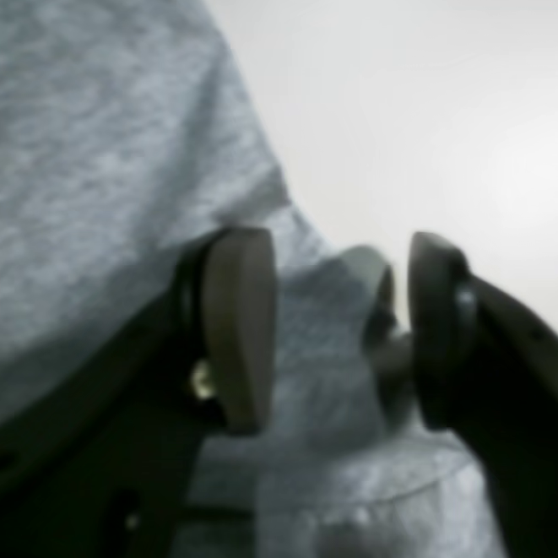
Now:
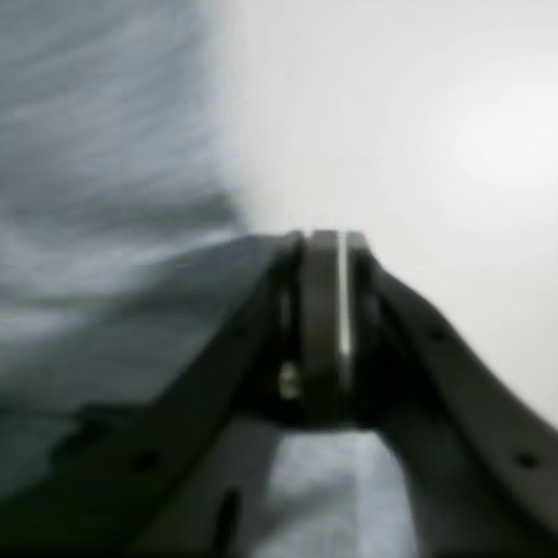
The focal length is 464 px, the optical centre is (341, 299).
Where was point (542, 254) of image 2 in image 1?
out of view
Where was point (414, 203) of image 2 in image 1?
[526, 233]
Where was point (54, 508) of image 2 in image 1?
on the gripper
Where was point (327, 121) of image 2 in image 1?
[433, 151]
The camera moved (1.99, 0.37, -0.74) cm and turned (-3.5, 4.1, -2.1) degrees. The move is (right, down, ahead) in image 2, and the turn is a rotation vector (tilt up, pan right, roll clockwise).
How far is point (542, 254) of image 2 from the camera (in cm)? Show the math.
In image 1: out of view, so can't triangulate
Estimated depth ≈ 14.5 cm
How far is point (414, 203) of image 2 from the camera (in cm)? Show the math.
In image 1: (526, 233)
Lens distortion: small
Without the rotation = (526, 233) rotated by (3.5, -4.1, 2.1) degrees = (493, 212)
Shift in x = 493 - 414 = 79 px
Pixels from centre = 493 - 341 = 152 px
Depth = (focal length · move right - pixels from centre · move ahead) / shift = (464 · 1.99 - 152 · (-0.74)) / 79 = (923.36 - (-112.48)) / 79 = 1035.84 / 79 = 13.1 cm
